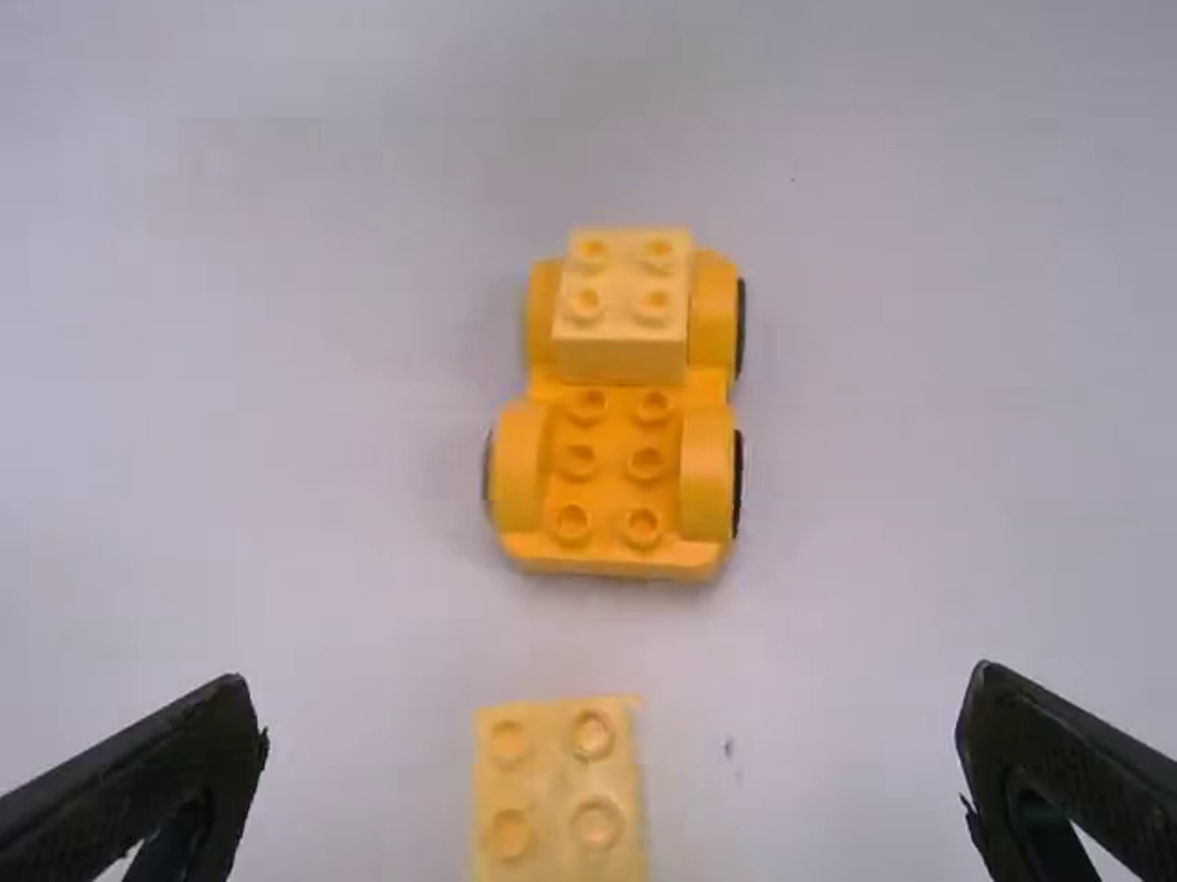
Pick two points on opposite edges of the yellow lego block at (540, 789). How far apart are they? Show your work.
Actual size ~ 3.3 cm
Edge pixels: (475, 789), (640, 789)
Size in pixels = 640 - 475 = 165 px
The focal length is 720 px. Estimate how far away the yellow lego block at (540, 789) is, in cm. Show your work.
Distance from the camera = focal length * actual size / size in pixels = 720 * 3.3 / 165 = 14.4 cm
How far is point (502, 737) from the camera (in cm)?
14.8
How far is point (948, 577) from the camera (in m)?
0.177
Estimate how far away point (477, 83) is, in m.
0.301
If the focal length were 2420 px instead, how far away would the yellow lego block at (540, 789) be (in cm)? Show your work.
Distance from the camera = focal length * actual size / size in pixels = 2420 * 3.3 / 165 = 48.4 cm
